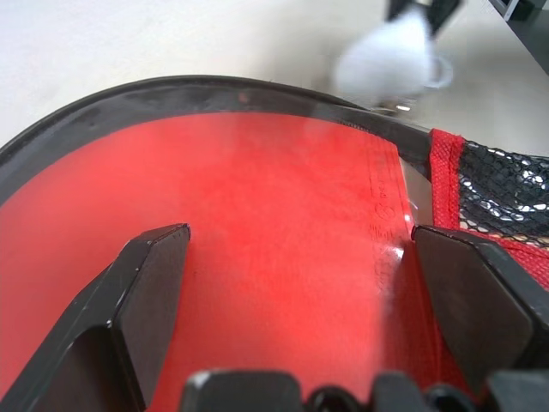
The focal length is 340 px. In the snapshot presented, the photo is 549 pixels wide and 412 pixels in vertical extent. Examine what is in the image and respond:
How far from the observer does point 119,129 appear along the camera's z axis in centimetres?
13.5

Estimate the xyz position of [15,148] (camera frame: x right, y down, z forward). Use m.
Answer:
(-0.095, -0.023, 0.123)

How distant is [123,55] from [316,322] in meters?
0.210

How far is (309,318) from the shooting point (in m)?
0.092

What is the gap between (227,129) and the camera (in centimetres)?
13.7

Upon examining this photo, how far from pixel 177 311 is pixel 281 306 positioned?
0.029m

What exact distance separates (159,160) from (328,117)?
0.231ft

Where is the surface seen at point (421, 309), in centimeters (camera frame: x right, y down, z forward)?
(4.1, 2.7, 9.3)

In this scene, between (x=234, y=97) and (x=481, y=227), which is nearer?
(x=481, y=227)

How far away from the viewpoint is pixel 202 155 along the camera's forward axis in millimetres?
129

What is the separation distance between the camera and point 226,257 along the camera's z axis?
0.339ft

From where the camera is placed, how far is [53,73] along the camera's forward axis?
198 mm

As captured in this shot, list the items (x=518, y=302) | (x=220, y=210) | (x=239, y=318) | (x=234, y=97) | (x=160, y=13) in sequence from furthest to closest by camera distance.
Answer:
(x=160, y=13) → (x=234, y=97) → (x=220, y=210) → (x=239, y=318) → (x=518, y=302)

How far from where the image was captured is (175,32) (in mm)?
240

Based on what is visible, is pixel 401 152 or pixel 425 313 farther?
pixel 401 152

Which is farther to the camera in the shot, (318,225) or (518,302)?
(318,225)

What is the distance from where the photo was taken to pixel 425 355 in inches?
3.39

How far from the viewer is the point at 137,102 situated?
5.64 inches

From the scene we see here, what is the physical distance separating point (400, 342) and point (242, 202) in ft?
0.209

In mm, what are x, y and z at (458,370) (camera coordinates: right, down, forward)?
(44, 38, 79)

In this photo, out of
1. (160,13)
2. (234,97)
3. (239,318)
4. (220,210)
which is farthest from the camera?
(160,13)

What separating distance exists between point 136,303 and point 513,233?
0.110 meters
